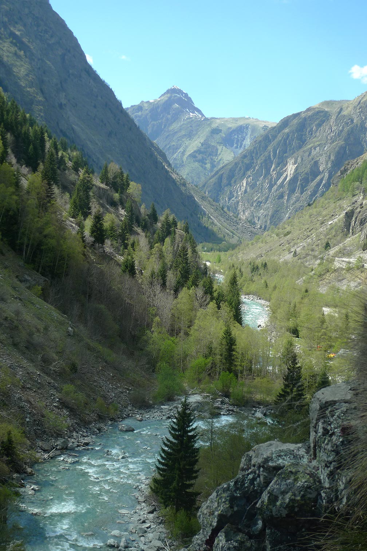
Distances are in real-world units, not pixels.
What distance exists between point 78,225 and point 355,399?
6914 centimetres

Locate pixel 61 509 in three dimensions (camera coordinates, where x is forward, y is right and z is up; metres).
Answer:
(20.50, -6.59, -12.64)

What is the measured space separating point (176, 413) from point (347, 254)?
115ft

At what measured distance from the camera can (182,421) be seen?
74.0ft

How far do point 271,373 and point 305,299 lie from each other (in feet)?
185

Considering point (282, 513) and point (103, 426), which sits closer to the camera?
point (282, 513)

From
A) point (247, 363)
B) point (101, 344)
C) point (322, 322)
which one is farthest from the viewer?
point (247, 363)

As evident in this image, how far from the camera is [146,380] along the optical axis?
5009 centimetres

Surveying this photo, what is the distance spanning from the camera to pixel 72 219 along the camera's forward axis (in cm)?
7406

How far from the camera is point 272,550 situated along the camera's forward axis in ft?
29.5

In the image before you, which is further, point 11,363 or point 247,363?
point 247,363

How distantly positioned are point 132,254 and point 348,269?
7174 centimetres

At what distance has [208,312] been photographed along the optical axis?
2554 inches

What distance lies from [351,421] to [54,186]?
249 feet

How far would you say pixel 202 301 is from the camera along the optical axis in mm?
73062

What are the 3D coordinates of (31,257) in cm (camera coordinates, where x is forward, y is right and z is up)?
(5091, -2047, 242)

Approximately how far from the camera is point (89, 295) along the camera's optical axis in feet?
192

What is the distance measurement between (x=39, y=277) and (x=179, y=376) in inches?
928

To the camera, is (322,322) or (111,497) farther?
(111,497)

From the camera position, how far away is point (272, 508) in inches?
364

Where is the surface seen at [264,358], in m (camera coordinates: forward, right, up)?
(62.00, 13.26, -13.49)

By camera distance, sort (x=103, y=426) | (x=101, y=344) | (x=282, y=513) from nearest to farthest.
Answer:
(x=282, y=513), (x=103, y=426), (x=101, y=344)

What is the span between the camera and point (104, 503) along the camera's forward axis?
22.1 meters
